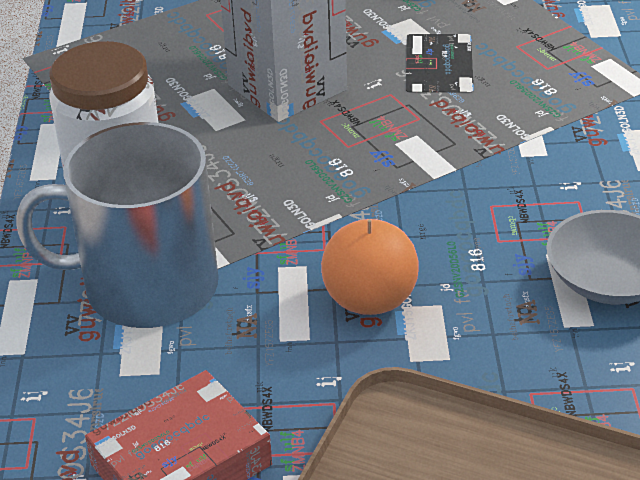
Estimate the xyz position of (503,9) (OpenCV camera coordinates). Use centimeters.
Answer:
(15.9, -19.9, 119.4)

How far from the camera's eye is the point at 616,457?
0.805 m

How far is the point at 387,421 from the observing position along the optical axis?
832 millimetres

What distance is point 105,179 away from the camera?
92.1 cm

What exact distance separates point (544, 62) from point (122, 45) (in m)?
0.369

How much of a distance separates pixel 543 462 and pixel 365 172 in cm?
30.0

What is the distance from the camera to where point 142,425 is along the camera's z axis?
802mm

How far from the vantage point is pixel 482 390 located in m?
0.835

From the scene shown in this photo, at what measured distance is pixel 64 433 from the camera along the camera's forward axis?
0.837 metres

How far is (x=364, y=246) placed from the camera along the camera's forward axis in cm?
87.3

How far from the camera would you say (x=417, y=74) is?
1.119m

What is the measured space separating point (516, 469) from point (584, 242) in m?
0.203

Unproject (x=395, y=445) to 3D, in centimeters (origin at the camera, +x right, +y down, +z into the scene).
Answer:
(4.5, 12.2, 81.7)

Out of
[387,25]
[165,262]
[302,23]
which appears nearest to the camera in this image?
[165,262]

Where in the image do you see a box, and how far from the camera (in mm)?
(182, 437), 794 mm

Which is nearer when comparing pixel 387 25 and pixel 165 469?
pixel 165 469

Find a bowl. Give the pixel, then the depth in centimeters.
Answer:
[598,255], 94.0 centimeters

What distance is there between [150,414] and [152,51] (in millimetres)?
439

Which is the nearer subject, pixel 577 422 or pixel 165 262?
pixel 577 422
